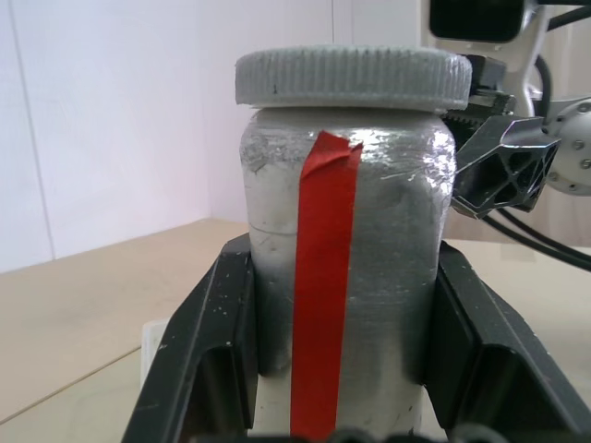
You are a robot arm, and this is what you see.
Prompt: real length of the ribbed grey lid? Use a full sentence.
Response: The longest visible dimension of the ribbed grey lid is 4.4 centimetres.

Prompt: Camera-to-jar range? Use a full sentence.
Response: From the lens, the jar is about 6.4 centimetres away.

